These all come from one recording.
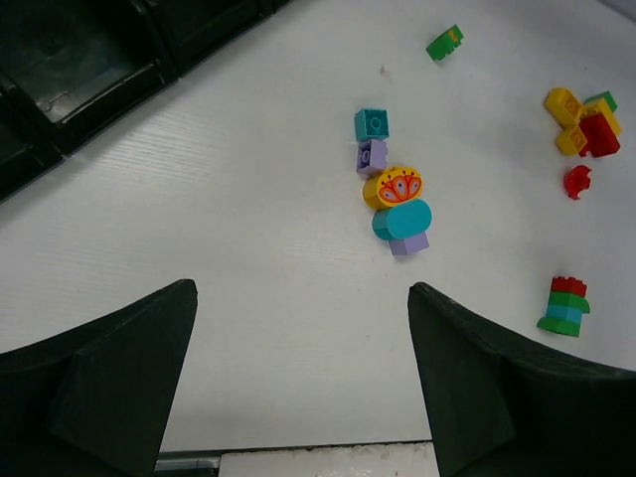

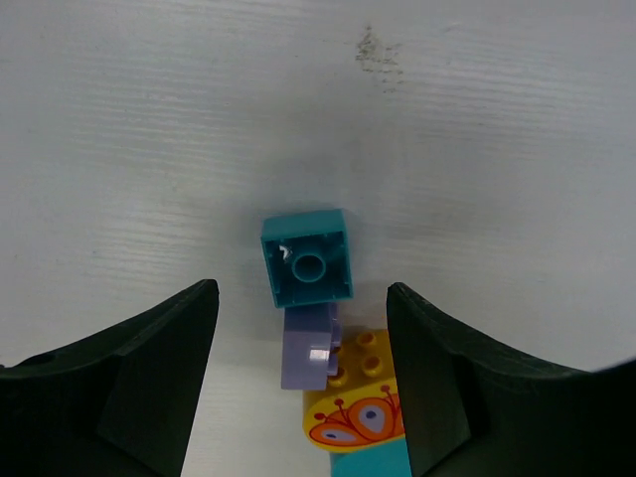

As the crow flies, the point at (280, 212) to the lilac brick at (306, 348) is 2.2 inches.
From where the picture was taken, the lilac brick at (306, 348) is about 6.1 inches away.
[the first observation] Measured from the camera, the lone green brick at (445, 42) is 18.5 inches away.
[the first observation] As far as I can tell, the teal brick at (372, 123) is 17.3 inches from the camera.
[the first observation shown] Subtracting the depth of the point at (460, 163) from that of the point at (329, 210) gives -2.9 inches.
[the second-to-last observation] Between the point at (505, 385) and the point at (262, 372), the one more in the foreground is the point at (505, 385).
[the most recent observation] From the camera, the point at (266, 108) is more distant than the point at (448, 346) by 2.4 inches.
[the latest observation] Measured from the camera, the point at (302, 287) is 6.1 inches away.
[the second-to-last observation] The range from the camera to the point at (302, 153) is 16.6 inches.
